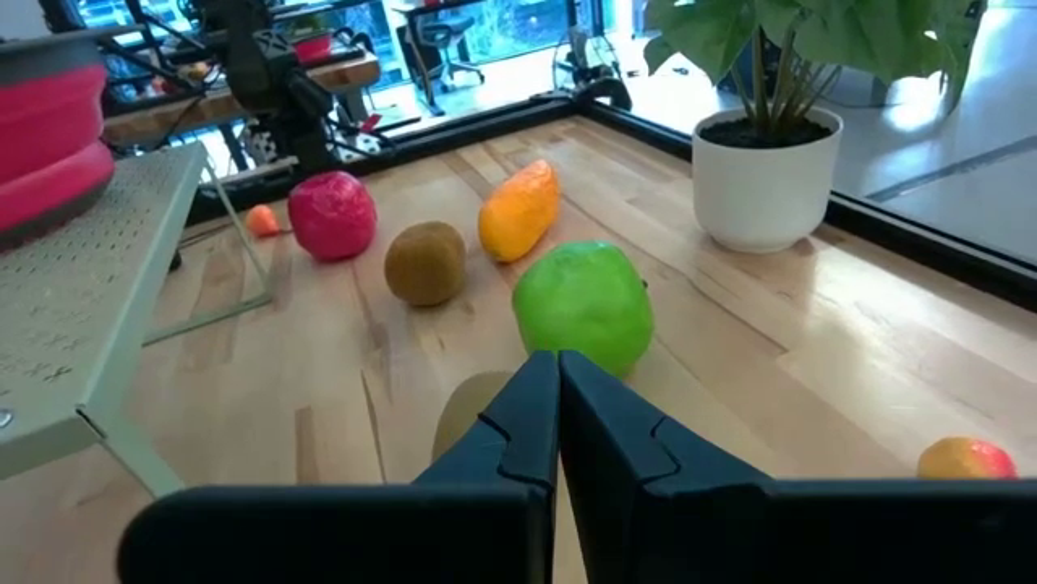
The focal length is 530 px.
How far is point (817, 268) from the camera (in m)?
0.354
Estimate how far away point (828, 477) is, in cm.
23.0
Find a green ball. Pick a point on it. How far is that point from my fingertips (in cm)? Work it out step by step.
Where the fingertips would meet: at (565, 378), depth ~ 10.9 cm
Green ball: at (580, 307), depth ~ 26.3 cm
Ahead = object depth - fingertip depth = 26.3 - 10.9 = 15.4 cm
Right of the fingertips ~ 2.2 cm
Down from the fingertips ~ -0.9 cm
Distance = sqrt(ahead**2 + right**2 + down**2) = sqrt(15.4**2 + 2.2**2 + (-0.9)**2) = 15.6 cm
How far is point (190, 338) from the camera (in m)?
0.420
